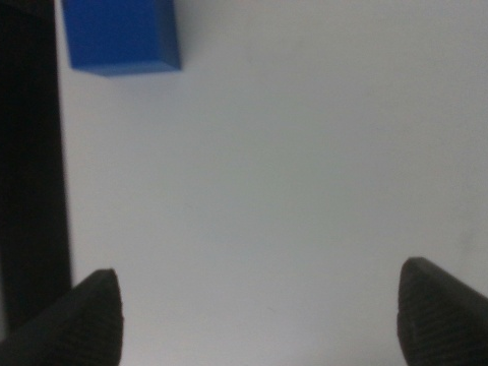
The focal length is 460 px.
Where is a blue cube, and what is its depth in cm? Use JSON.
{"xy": [119, 37], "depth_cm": 23.9}
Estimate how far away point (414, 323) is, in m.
0.109
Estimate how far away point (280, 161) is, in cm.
30.1
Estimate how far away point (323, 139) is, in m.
0.296
